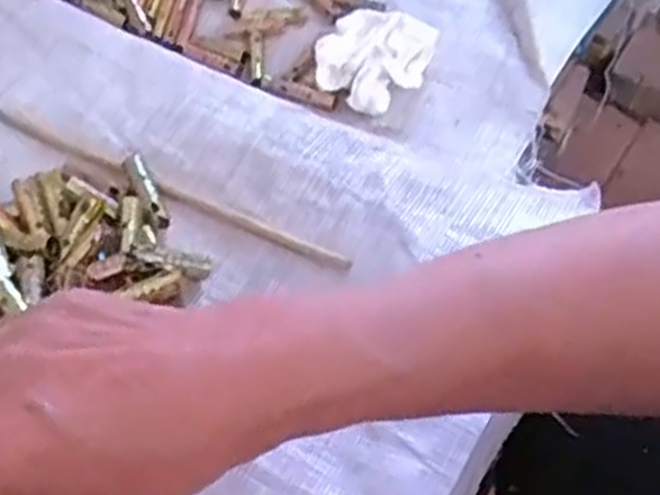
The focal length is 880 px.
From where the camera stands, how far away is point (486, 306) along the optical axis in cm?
27.5

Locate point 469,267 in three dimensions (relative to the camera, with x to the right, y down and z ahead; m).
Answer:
(0.045, 0.006, 0.286)

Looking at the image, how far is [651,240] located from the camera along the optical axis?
277mm

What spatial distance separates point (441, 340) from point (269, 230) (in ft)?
0.558

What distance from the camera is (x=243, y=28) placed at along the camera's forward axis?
54.5cm

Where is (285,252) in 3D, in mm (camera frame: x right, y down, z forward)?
(-22, 3, 424)

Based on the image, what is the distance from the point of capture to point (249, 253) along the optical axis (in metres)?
0.426

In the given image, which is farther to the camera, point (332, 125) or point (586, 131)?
point (586, 131)

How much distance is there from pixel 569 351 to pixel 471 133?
0.252m

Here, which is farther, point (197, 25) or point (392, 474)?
point (197, 25)

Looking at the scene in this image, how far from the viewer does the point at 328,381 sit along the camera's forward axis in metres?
0.276

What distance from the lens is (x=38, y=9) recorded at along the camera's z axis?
543mm

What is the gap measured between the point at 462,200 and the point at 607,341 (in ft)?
0.574

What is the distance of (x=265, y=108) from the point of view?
0.484m

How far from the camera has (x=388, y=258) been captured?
40.9cm

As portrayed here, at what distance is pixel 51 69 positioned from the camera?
50.1cm

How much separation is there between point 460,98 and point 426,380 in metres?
0.276

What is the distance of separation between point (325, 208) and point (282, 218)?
0.022 meters

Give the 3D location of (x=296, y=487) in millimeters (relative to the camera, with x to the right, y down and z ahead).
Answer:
(-14, 96, 349)

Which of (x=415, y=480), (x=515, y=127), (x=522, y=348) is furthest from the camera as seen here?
(x=515, y=127)

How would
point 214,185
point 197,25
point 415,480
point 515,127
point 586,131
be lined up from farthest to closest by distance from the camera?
point 586,131, point 197,25, point 515,127, point 214,185, point 415,480

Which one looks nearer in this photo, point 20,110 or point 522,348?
point 522,348

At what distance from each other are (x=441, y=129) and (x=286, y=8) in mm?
133
